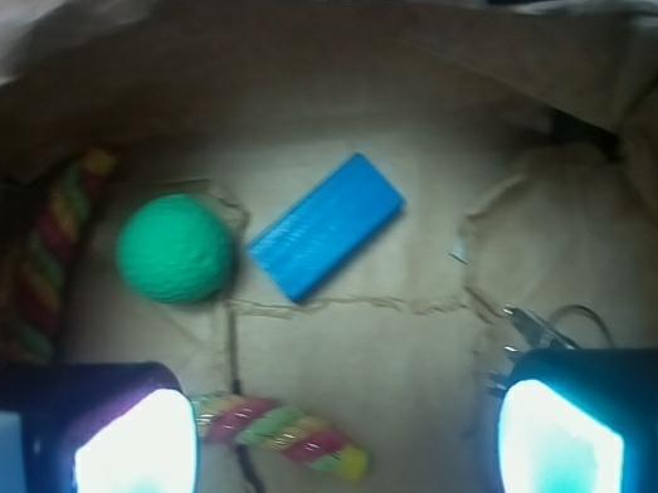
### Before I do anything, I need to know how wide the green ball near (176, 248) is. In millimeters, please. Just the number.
43

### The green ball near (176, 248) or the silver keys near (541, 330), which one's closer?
green ball

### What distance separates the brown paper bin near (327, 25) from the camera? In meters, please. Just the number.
0.139

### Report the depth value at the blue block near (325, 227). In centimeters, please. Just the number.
16.9

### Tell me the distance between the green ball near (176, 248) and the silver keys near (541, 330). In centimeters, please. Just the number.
15.0

